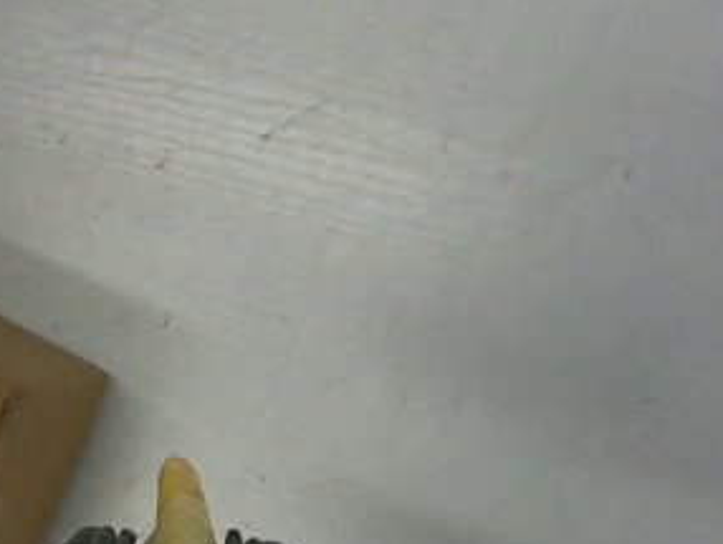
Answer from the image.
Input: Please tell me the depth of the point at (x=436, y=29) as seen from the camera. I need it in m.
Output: ~0.300 metres.
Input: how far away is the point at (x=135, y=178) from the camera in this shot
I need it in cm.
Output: ~30.9 centimetres.
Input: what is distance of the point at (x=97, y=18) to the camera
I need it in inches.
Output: ~12.1 inches.
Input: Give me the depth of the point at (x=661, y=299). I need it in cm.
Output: ~30.0 centimetres.
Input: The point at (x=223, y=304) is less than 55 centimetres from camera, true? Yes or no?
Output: Yes.
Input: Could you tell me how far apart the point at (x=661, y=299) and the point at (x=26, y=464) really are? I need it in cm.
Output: ~18.4 centimetres.
